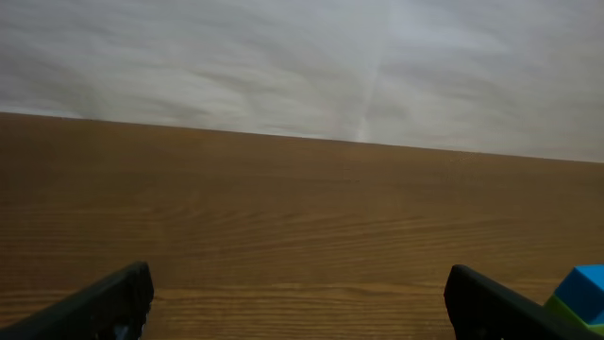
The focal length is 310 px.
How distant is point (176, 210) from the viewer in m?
0.392

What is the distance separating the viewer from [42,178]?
15.98 inches

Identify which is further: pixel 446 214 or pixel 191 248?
pixel 446 214

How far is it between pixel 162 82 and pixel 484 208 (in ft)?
2.022

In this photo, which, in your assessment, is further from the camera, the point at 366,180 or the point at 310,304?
the point at 366,180

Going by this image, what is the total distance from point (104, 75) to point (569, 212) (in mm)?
878

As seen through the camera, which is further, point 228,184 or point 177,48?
point 177,48

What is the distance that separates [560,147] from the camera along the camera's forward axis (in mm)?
781

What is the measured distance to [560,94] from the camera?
0.699 metres

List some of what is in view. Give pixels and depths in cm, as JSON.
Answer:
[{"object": "green cube", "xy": [564, 309], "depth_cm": 22.9}]

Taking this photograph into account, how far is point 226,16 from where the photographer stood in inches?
20.78

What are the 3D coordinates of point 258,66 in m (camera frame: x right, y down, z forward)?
(-0.070, -0.197, 0.578)

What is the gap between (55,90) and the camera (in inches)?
21.48

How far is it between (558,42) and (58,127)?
3.256 ft

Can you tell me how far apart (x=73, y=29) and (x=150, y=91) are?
14.6cm

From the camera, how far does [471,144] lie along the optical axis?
73.8cm

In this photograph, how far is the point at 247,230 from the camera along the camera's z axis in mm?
377

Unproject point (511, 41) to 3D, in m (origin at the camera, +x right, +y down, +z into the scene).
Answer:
(0.441, -0.265, 0.618)
